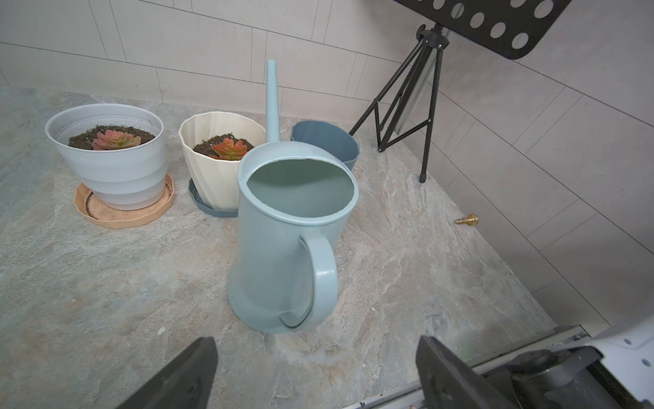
How far must the fingertips go to be at the pink-green succulent located at (x=114, y=139)?

Roughly 403 millimeters.

Ignoring left-right and up-down, how far ahead of the fingers along the tool axis is the white pot located at (x=123, y=175)?

239 millimeters or so.

Would the gripper have to move left or right to meet the white pot located at (x=123, y=175)?

Left.

Looking at this frame, how far are the fingertips from the pale blue plastic watering can located at (x=298, y=232)?

It measures 101 millimeters.

